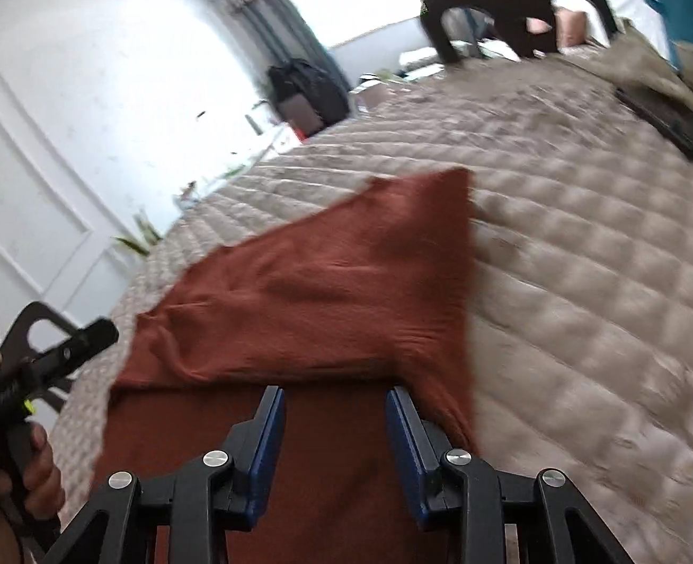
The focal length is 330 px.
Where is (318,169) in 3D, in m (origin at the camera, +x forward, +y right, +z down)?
(0.396, -0.034, -0.142)

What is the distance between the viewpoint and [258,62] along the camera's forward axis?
3419 millimetres

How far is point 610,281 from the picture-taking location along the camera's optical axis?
0.394ft

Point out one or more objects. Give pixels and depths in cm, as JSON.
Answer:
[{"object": "garment", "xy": [335, 287], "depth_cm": 18.1}]

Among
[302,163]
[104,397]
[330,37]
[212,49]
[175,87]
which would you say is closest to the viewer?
[104,397]

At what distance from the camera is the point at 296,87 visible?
11.238ft

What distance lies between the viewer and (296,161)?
475mm

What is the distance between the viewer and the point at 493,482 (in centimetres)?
6.1

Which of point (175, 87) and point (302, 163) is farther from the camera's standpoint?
point (175, 87)

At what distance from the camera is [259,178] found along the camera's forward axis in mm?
515

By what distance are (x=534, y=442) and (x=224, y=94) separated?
3.543 metres

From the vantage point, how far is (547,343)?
12.0 cm

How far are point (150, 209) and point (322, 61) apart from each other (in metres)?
3.014

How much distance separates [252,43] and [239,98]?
3.901 ft

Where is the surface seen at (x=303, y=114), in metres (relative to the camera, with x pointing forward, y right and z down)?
(3.579, -0.498, -2.037)

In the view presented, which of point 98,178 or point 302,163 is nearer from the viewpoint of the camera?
point 302,163

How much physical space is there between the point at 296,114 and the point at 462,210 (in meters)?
3.993

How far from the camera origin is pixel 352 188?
0.308m
